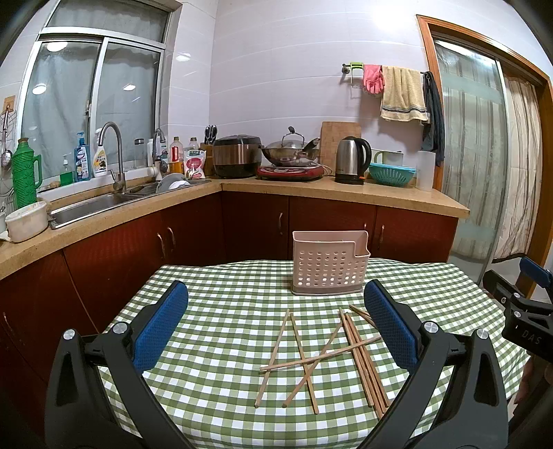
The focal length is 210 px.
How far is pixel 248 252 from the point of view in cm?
108.2

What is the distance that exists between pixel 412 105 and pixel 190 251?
1.407 meters

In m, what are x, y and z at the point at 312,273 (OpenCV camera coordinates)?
(0.082, 0.114, 0.476)

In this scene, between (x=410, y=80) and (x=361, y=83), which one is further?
(x=361, y=83)

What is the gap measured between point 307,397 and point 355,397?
0.076 meters

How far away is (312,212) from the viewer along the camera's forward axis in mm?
876

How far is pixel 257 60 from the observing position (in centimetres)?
127.4

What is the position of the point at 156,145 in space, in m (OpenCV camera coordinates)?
(-0.741, -0.477, 1.103)

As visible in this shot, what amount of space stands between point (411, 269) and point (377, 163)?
1.975 feet

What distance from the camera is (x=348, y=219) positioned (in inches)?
32.48

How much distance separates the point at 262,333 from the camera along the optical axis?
1.240ft

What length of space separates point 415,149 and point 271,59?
3.879 ft

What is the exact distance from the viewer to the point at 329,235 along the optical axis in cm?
50.8

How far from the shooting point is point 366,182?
1055 mm

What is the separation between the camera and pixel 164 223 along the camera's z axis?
72.6cm

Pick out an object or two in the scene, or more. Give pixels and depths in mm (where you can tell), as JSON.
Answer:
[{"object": "sink", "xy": [90, 204]}, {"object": "green checked tablecloth", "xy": [225, 311], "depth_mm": 436}, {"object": "empty pink perforated utensil holder", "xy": [328, 264], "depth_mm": 466}, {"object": "kitchen counter", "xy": [311, 188], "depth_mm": 840}]

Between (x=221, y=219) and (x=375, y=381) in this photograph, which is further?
(x=221, y=219)

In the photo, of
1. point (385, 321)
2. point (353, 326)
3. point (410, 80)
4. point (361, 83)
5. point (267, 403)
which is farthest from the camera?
point (361, 83)
